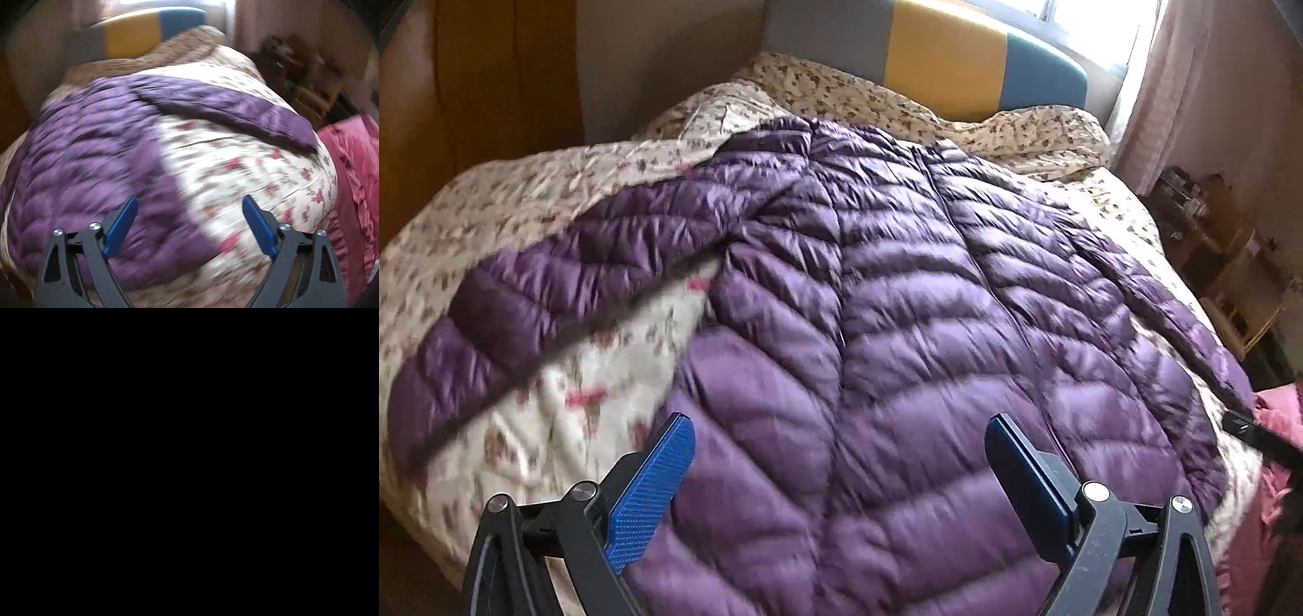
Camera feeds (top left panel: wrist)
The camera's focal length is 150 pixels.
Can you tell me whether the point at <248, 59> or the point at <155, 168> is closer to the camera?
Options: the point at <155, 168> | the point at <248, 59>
the point at <155, 168>
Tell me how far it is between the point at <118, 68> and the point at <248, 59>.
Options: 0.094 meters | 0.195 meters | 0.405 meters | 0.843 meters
0.843 meters
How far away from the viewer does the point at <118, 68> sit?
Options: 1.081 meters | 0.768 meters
0.768 meters
